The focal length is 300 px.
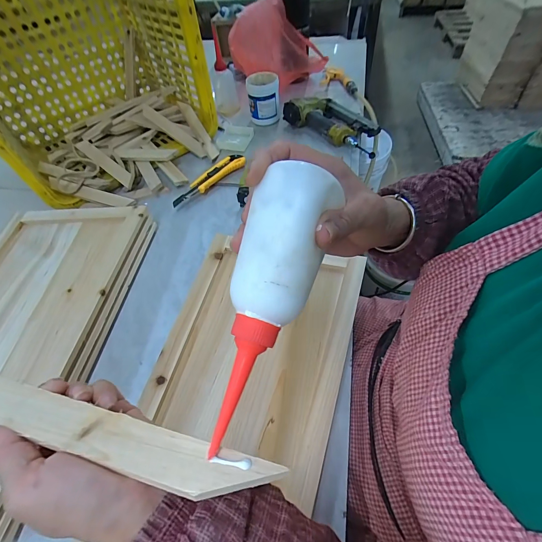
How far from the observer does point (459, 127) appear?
165.1 centimetres

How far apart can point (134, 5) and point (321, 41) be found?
62.9 cm

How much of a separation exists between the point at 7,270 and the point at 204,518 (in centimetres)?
52.6

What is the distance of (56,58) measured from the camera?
68.9 centimetres

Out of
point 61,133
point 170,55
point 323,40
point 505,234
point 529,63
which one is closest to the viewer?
point 505,234

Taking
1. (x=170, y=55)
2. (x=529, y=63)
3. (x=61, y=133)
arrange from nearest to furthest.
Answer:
(x=170, y=55)
(x=61, y=133)
(x=529, y=63)

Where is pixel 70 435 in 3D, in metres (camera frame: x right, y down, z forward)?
(-0.121, 0.099, 0.178)

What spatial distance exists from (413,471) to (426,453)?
0.02m

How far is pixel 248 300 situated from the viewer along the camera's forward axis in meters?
0.17

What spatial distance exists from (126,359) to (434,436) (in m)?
0.38

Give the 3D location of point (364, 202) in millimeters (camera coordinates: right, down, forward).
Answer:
(63, -46, 199)

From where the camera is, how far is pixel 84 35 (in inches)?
27.39

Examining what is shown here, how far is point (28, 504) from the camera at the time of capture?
0.15m

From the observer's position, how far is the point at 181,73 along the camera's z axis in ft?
2.26

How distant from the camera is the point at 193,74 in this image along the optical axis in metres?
0.66

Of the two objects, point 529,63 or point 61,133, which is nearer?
point 61,133

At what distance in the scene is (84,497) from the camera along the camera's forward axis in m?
0.16

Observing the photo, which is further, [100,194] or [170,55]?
[170,55]

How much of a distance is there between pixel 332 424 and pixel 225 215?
1.330 feet

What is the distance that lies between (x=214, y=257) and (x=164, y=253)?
106 mm

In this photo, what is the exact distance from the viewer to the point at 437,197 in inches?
10.99

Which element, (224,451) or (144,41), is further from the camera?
(144,41)

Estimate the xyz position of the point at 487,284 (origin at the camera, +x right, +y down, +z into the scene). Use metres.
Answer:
(0.159, 0.010, 0.217)
